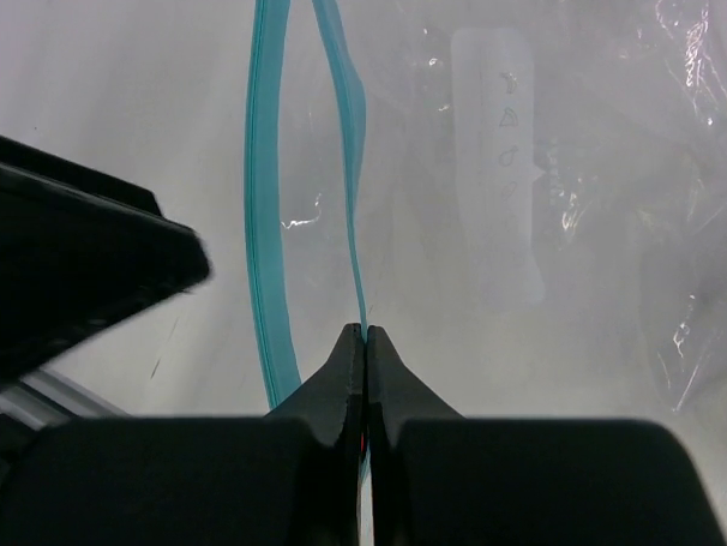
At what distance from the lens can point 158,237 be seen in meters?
0.099

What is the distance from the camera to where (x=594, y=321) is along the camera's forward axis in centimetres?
28.0

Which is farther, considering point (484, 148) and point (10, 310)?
point (484, 148)

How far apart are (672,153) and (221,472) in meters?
0.320

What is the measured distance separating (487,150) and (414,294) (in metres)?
0.103

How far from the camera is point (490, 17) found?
0.302m

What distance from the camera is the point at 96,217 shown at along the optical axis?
9.1 cm

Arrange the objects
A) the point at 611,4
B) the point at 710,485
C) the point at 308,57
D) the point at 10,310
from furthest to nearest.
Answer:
the point at 308,57
the point at 611,4
the point at 710,485
the point at 10,310

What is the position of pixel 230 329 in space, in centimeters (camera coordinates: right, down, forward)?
(-9.5, 4.1, 33.9)

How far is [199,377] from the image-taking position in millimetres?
344

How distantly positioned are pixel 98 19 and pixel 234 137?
0.530 ft

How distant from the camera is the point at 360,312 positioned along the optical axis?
31.6 cm

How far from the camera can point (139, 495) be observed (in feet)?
0.102

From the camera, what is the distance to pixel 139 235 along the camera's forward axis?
0.317 feet

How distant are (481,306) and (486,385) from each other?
0.164 feet

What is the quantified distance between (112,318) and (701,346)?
11.83 inches

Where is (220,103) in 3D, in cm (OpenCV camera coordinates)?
(-10.6, -12.5, 34.7)

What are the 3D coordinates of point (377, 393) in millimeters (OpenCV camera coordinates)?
(3, 23, 91)

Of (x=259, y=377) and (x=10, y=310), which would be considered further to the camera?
(x=259, y=377)

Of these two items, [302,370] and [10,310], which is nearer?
[10,310]

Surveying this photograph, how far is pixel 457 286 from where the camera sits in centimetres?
30.0

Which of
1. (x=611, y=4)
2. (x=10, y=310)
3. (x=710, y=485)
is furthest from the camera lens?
(x=611, y=4)

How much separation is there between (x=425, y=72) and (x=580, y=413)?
0.779 ft
